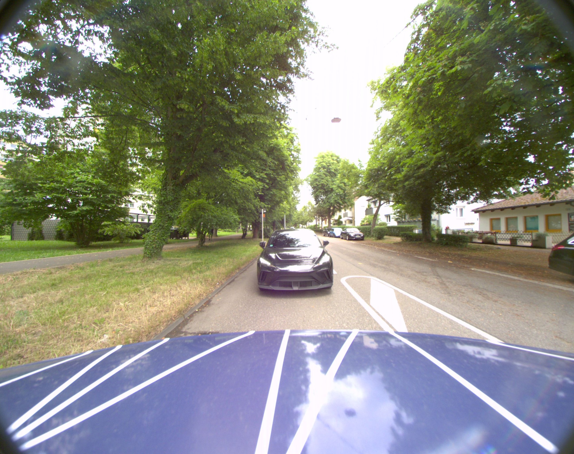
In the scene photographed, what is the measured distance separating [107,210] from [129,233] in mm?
3953

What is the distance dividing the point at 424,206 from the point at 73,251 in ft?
75.0

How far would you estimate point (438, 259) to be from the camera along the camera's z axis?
954cm

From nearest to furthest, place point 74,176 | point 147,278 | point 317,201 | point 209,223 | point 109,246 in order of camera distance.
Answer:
point 147,278 < point 209,223 < point 74,176 < point 109,246 < point 317,201

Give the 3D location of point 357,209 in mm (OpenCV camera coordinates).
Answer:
(16102, -4488, 46904)

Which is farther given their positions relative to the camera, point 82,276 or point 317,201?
point 317,201

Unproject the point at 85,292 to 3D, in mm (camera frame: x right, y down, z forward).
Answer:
(-4401, 1361, 4376)

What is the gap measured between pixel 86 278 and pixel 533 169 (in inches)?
681

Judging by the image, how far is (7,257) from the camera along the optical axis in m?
9.48

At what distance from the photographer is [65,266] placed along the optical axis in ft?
24.5

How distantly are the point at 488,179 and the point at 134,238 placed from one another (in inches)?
1159

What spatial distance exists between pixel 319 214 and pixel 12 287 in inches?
2002

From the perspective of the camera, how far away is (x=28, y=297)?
402cm

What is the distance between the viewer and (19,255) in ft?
33.1

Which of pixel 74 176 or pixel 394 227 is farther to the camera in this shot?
pixel 394 227

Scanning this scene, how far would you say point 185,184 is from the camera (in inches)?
289

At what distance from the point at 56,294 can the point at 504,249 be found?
65.0ft

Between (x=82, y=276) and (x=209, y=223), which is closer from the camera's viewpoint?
(x=82, y=276)

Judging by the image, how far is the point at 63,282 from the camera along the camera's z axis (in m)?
5.18

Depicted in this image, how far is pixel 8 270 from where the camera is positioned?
6744 mm

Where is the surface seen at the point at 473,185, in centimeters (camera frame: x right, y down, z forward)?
(1279, -302, 1393)

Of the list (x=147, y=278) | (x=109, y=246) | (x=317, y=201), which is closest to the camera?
(x=147, y=278)

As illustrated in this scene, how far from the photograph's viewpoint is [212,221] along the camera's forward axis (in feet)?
34.3
